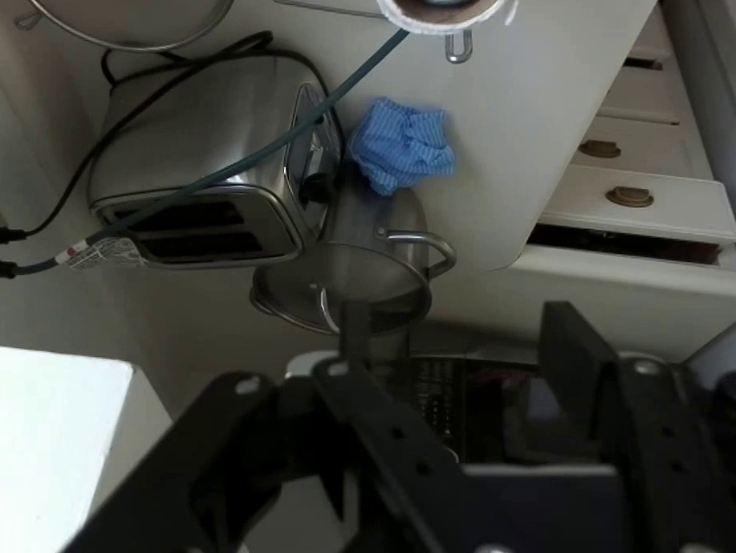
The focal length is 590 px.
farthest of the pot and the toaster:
The pot
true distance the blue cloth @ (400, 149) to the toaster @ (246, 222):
19.4 cm
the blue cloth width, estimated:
11.2 cm
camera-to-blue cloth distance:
65.7 cm
